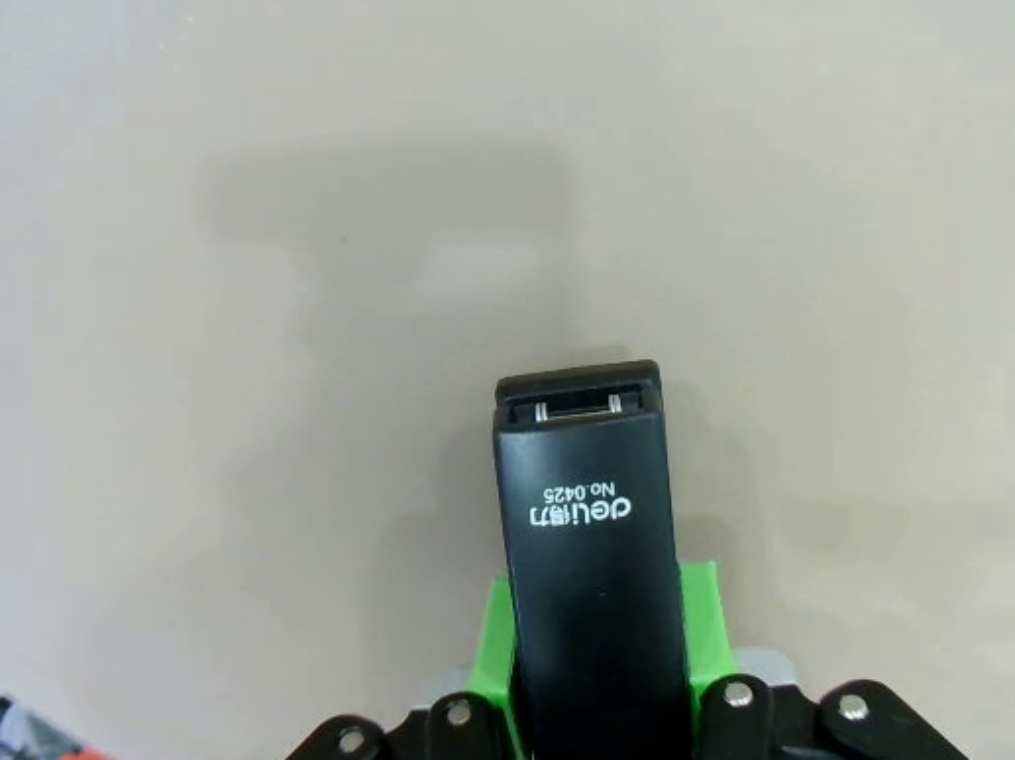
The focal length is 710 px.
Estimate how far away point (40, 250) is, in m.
0.136
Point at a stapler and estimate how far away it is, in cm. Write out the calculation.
Position in the image: (589, 609)
Endpoints: (514, 622), (680, 606)
Size in the image = √((680 − 514)² + (622 − 606)²) = 167 px
Real size ≈ 2.7 cm
Distance = focal length × real size ÷ size in the image = 710 × 2.7 ÷ 167 = 11.5 cm
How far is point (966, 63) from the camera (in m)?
0.141
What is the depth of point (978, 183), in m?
0.151
